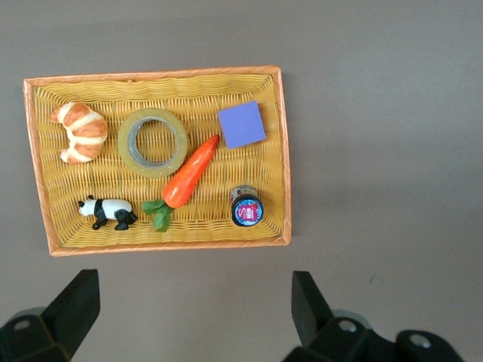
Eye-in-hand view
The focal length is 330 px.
Which has the narrower real-world width, the basket at x=193, y=94 or the tape?
the tape
Answer right or left: where is the basket at x=193, y=94 relative to the croissant in the photo?
right
If the robot picked up the tape and carried it over to the basket at x=193, y=94, would it move up or down in the image?
up
Camera stays still; the tape moves. Right or left to be horizontally centred?
right
